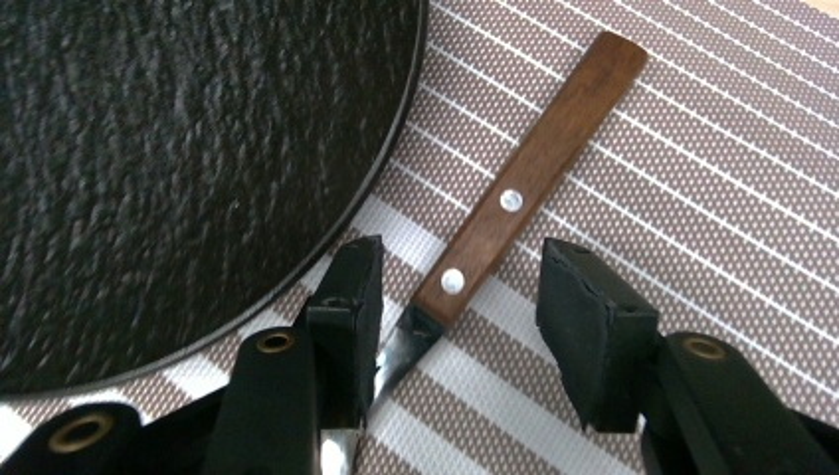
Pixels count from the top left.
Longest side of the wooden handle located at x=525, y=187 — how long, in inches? Around 3.9 inches.
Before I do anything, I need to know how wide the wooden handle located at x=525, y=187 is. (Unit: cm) Around 1.5 centimetres.
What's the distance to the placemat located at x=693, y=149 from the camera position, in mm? Around 130 millimetres.
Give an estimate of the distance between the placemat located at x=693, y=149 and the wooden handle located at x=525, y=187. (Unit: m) Around 0.055 metres.
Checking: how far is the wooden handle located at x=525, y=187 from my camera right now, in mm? Around 123 millimetres.
